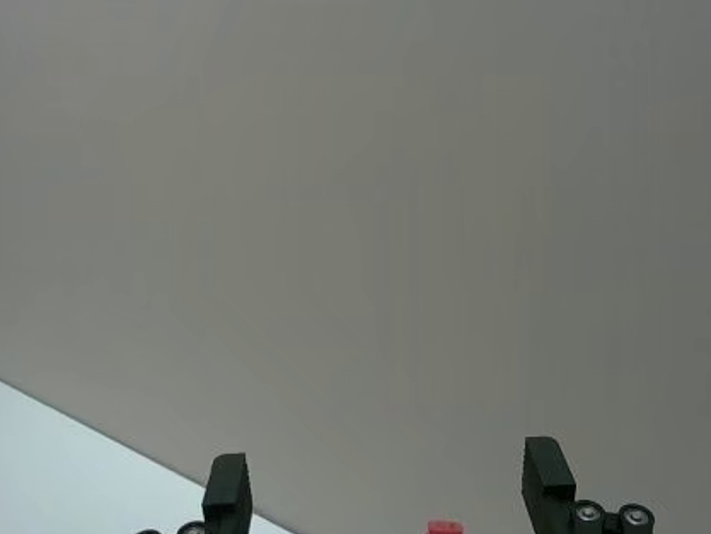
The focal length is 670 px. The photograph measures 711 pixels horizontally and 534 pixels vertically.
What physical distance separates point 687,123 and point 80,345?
474mm

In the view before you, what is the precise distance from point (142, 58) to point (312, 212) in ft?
0.504

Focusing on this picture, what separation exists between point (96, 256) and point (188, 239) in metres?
0.103

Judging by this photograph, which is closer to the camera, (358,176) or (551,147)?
(551,147)

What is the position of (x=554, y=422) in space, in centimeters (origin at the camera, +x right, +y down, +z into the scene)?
(9.5, 7.4, 31.6)

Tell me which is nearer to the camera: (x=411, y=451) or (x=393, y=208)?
(x=393, y=208)

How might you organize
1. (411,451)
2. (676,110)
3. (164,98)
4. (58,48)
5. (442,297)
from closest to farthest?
(676,110) < (442,297) < (411,451) < (164,98) < (58,48)

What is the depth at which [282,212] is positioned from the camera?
39.0cm

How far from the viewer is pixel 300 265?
1.287 ft

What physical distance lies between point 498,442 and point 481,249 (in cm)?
10.1

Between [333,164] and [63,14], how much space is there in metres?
0.230

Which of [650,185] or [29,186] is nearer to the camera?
[650,185]

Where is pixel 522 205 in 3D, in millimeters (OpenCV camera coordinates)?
(75, -27, 298)

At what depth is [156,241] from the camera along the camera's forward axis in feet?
1.530

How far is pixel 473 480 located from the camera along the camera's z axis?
355 mm

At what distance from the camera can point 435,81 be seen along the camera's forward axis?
308 millimetres

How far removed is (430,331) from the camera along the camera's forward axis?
0.348 metres

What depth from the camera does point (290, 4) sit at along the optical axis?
1.136 feet

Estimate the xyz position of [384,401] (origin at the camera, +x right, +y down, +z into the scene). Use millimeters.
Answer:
(17, 76, 380)

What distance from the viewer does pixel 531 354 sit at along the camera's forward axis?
31.5 centimetres

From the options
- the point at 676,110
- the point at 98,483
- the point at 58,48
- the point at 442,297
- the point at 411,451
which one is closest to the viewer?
the point at 676,110

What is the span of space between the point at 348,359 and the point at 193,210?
5.61 inches

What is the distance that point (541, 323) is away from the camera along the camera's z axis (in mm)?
307
